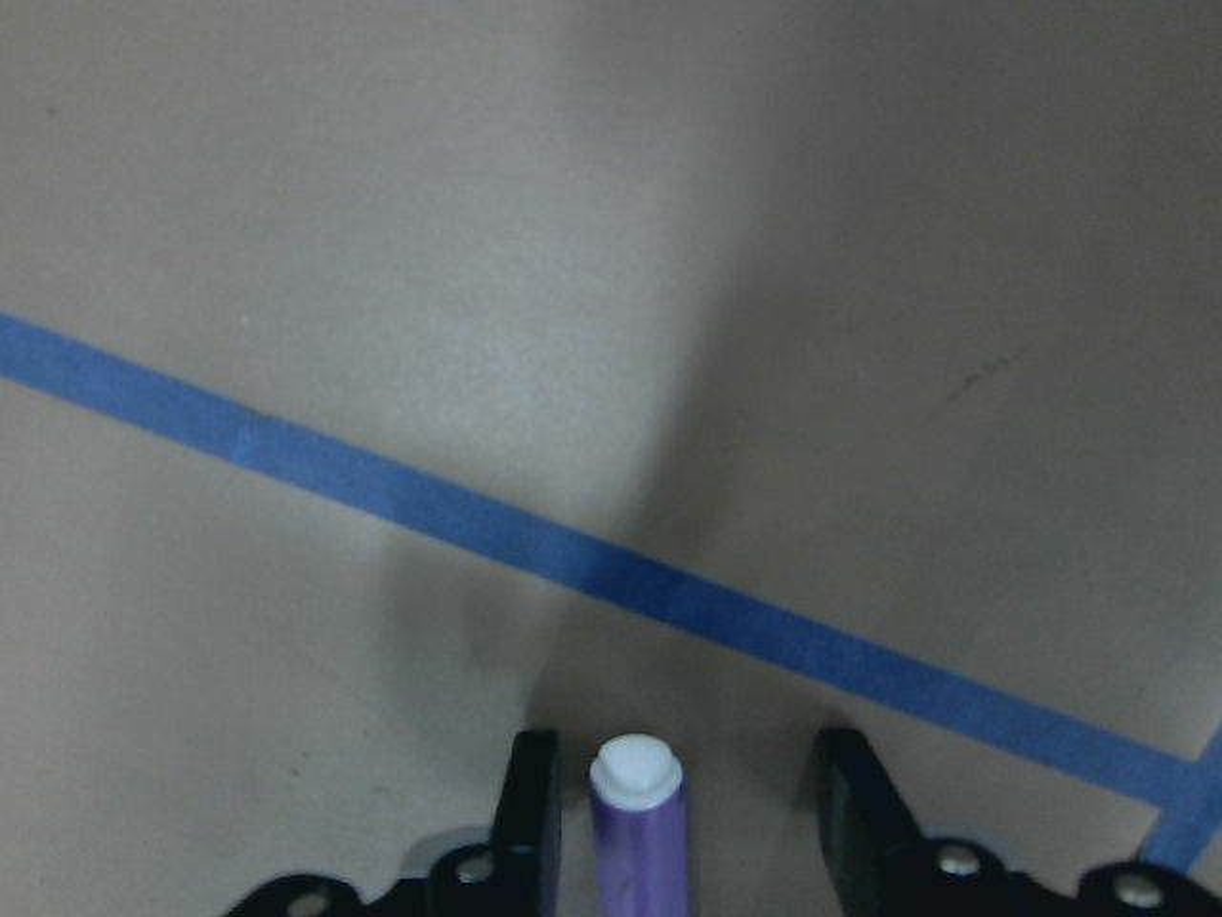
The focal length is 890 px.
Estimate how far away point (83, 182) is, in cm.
12.9
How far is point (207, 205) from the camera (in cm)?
13.0
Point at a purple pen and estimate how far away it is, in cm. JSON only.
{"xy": [638, 803], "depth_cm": 14.1}
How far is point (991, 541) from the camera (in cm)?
14.0
